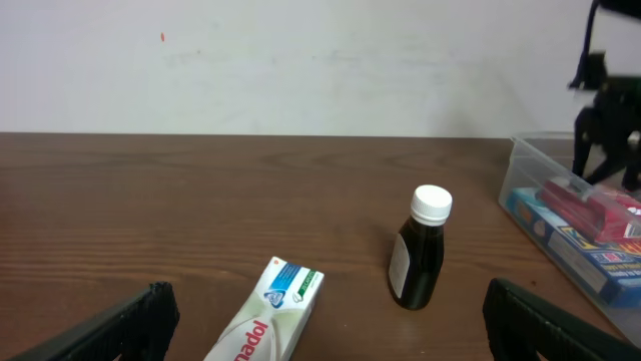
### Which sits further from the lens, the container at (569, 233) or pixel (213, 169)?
pixel (213, 169)

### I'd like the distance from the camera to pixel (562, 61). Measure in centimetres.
57.5

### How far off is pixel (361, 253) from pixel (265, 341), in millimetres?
155

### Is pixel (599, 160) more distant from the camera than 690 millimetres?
No.

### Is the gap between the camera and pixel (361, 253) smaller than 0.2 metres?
No.

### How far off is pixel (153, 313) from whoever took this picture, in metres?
0.084

